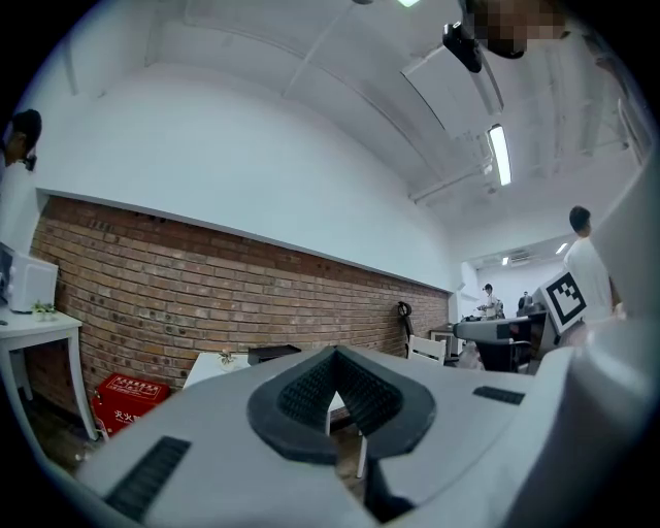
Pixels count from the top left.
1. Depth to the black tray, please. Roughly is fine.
606 mm from the camera.
